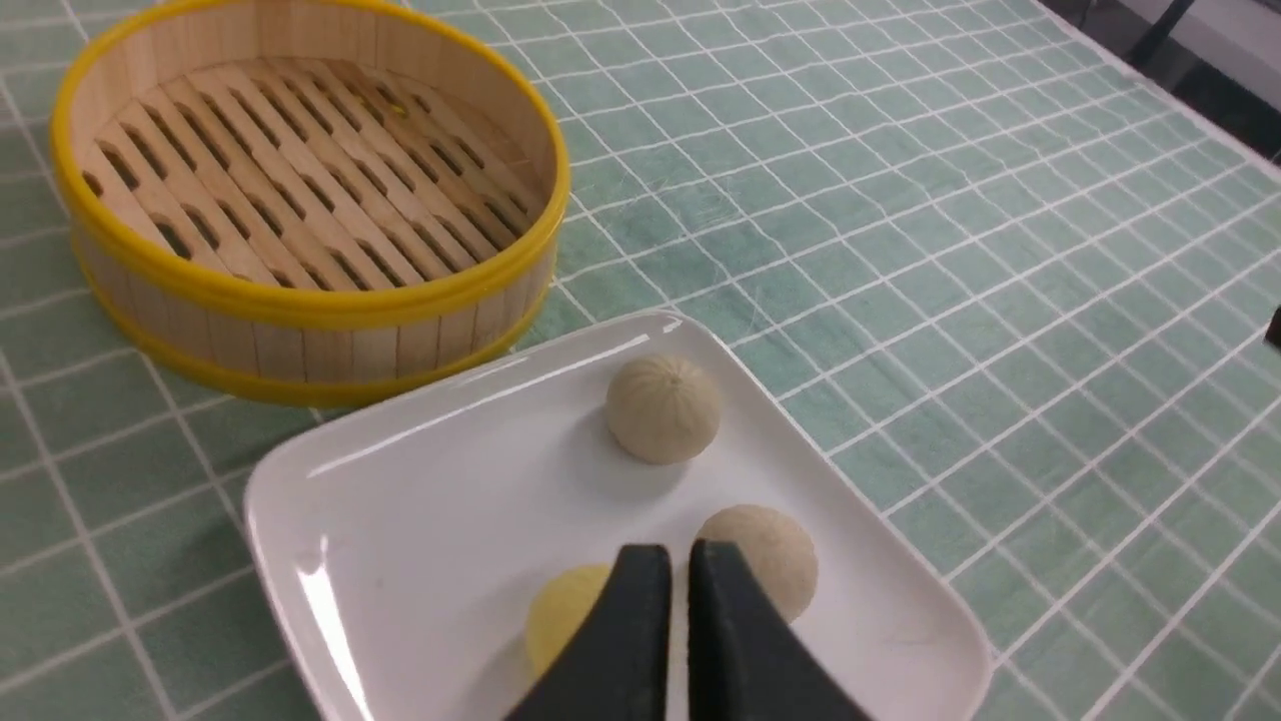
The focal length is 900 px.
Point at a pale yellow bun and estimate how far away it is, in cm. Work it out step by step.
Position in the image: (556, 615)
Endpoints: (526, 656), (591, 565)
Size in the image = √((591 − 526)² + (656 − 565)²) = 112 px
Real size ≈ 4.0 cm
Depth = focal length × real size ÷ size in the image = 900 × 4.0 ÷ 112 = 32.1 cm
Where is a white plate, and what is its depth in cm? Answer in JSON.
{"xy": [421, 500], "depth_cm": 37.2}
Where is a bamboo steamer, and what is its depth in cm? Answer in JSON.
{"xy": [301, 339], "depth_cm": 35.9}
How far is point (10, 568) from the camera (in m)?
0.316
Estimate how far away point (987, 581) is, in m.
0.426
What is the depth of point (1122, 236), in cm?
66.2
